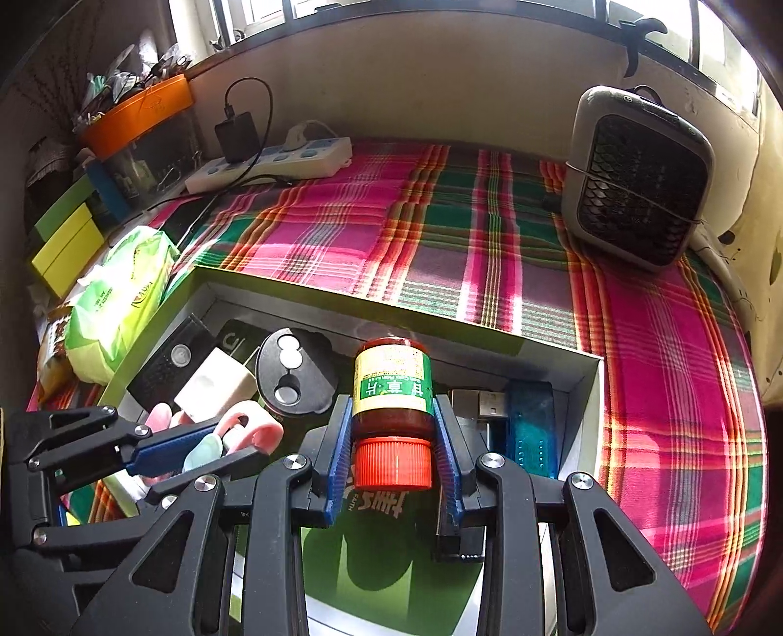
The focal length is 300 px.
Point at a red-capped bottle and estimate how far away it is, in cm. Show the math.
Pixel: (392, 424)
Opposite edges: (353, 413), (433, 413)
Apparent span = 433 − 353 = 80 px
Actual span ≈ 2.8 cm
Depth = focal length × actual span / apparent span = 300 × 2.8 / 80 = 10.5 cm
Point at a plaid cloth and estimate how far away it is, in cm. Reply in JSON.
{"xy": [441, 230], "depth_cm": 22.0}
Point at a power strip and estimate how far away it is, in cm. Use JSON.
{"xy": [322, 157], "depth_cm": 28.6}
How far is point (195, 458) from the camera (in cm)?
9.7
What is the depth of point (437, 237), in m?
0.21
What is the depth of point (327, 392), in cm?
13.7
